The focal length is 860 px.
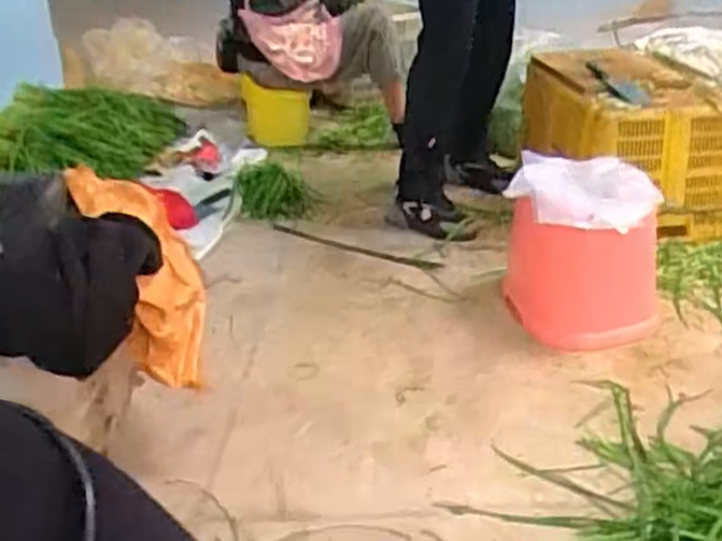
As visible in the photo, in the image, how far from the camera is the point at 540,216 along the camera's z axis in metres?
1.572

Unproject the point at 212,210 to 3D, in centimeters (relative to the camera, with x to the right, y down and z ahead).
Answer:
(-38.5, -15.8, 229.3)

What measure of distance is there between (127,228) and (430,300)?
796 mm

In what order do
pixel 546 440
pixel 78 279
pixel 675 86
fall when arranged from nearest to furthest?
pixel 78 279 → pixel 546 440 → pixel 675 86

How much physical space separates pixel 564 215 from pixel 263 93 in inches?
58.80

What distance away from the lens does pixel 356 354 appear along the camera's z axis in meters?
1.696

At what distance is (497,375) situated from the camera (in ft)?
5.250

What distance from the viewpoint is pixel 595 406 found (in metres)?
1.462

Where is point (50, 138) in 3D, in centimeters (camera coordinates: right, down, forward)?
(-85.8, -36.8, 246.7)

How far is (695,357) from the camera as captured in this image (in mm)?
1660

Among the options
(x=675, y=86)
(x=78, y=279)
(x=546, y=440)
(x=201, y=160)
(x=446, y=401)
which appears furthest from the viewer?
(x=201, y=160)

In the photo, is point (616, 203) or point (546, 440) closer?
point (546, 440)

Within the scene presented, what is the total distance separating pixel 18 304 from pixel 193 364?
0.288 metres

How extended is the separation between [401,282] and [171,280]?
71.5cm

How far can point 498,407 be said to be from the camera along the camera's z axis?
150.6cm

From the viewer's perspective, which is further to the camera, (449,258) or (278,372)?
(449,258)

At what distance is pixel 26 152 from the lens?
2.491m

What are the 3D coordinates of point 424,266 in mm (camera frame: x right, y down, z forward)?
(149, -10, 2001)

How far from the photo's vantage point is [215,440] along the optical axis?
144.5 cm

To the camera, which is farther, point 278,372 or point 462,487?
point 278,372

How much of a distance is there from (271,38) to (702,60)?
4.050ft

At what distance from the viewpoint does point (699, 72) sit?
2.125 meters

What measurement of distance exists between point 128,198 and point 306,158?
1344 millimetres
